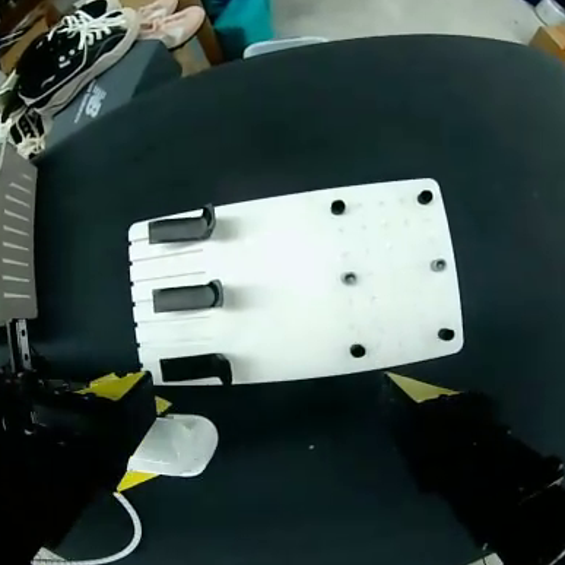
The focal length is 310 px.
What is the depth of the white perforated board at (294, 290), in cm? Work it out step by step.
Physical span ~ 15.6 cm
Opposite edges: (283, 198), (306, 378)
Span in the image = sqrt((306 - 283)**2 + (378 - 198)**2) = 181 px
Distance = focal length * physical span / span in the image = 310 * 15.6 / 181 = 26.7 cm
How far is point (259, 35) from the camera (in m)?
0.945
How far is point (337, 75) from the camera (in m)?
0.280
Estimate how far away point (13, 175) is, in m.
0.284
